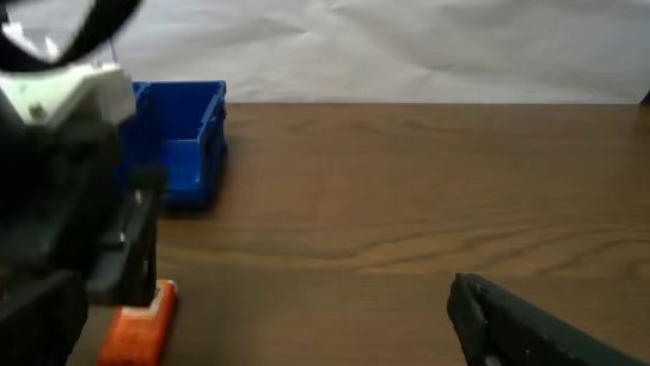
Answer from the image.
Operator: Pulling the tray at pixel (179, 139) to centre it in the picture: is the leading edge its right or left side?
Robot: right
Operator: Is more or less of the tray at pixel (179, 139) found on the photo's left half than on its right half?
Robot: more
